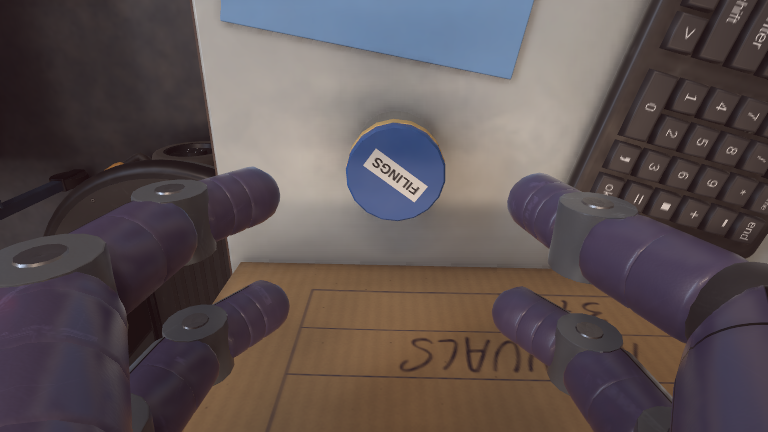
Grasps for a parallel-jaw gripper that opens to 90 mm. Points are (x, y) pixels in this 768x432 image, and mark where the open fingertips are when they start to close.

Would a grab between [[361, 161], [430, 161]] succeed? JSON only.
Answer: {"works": false, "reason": "too_narrow"}

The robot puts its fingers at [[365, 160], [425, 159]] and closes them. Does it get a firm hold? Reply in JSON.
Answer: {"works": false, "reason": "too_narrow"}

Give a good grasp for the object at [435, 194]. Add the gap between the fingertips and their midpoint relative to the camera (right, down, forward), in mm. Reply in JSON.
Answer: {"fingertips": [[334, 160], [457, 159]], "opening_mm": 76, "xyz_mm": [7, -35, 264]}

